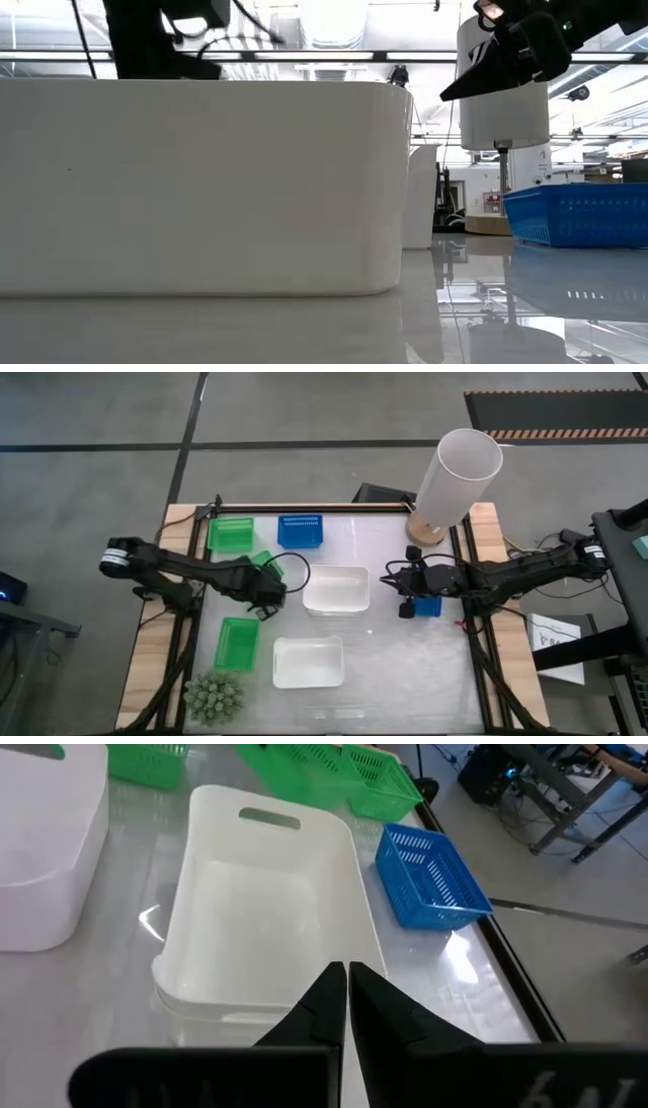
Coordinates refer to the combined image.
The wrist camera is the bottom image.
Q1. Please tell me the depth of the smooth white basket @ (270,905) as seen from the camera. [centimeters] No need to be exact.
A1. Its depth is about 36 cm.

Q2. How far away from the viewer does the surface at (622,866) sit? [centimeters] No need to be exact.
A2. 363 cm from the camera.

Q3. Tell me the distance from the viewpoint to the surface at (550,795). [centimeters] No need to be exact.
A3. Roughly 338 cm from the viewpoint.

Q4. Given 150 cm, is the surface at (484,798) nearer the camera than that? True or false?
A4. false

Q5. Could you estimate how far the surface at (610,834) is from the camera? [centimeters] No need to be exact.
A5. It's roughly 327 cm from the lens.

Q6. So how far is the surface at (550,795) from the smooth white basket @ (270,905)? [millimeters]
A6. Just about 4088 mm.

